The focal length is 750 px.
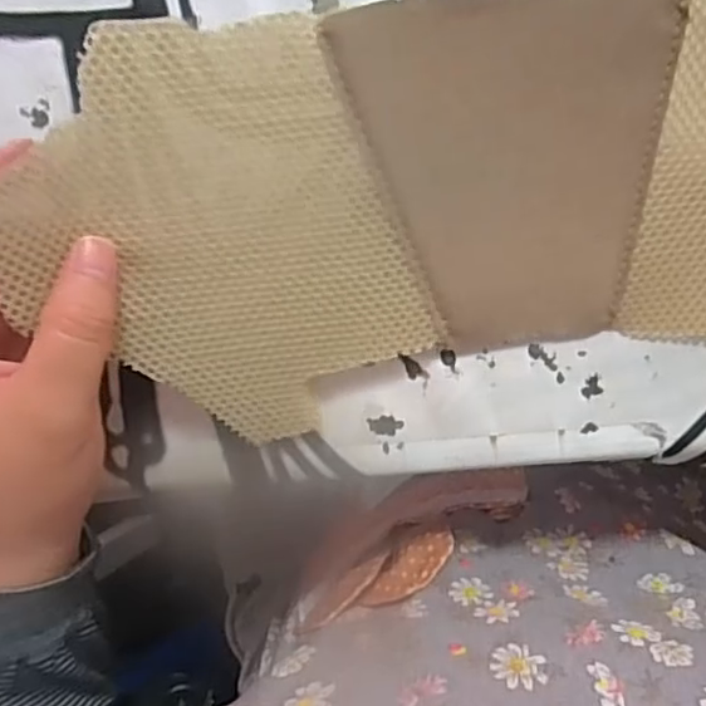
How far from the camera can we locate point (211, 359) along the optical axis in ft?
0.918

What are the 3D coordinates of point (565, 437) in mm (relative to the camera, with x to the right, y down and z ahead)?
(82, 33, 282)

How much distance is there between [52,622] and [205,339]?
0.117 m

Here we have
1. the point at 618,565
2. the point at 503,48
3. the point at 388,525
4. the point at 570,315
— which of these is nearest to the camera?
the point at 503,48

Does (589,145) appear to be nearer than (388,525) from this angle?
Yes

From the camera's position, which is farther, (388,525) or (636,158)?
(388,525)

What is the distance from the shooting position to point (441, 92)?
24.4 centimetres

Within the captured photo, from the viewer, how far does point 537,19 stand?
0.771ft

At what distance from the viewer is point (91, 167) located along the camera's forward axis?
0.247 m

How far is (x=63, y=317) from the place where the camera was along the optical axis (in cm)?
24.6

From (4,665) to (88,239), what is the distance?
0.151 metres

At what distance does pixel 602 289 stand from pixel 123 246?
16.7 cm

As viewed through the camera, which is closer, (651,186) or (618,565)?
(651,186)

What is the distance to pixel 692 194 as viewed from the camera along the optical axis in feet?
0.827

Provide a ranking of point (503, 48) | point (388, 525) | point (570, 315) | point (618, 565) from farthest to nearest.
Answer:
point (388, 525)
point (618, 565)
point (570, 315)
point (503, 48)

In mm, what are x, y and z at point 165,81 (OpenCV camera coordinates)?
(-56, -83, 238)

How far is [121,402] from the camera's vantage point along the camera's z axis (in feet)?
1.033

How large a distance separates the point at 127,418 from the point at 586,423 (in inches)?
7.15

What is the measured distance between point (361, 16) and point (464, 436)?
152mm

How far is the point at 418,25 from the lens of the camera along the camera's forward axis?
0.235 m

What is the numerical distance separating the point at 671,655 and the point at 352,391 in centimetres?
15.2

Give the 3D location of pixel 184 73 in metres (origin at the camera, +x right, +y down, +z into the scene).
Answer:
(-0.050, -0.085, 0.238)

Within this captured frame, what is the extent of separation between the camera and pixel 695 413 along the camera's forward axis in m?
0.274
